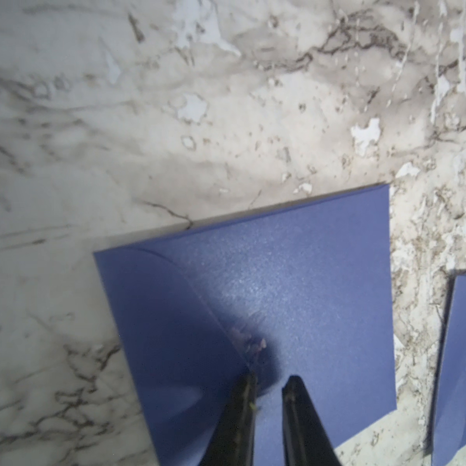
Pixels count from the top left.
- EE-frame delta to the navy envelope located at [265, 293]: 0 mm right / 28 mm up / 14 mm forward.
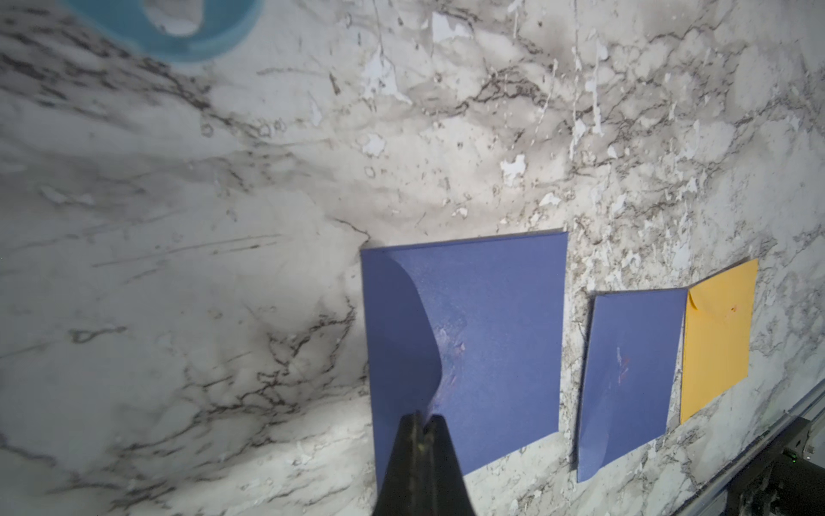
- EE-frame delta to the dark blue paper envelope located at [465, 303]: 22 mm right / 13 mm up / 47 mm forward.
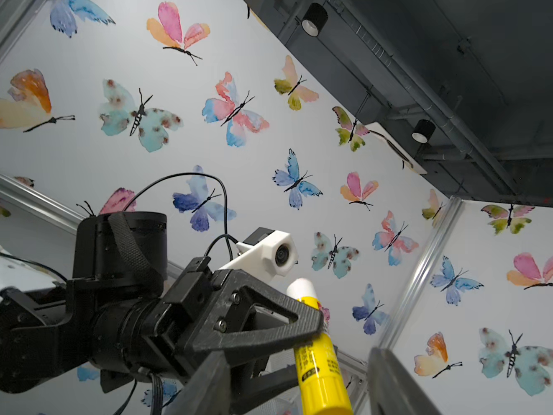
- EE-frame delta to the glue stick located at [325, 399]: 15 mm right / 49 mm down / 20 mm forward.
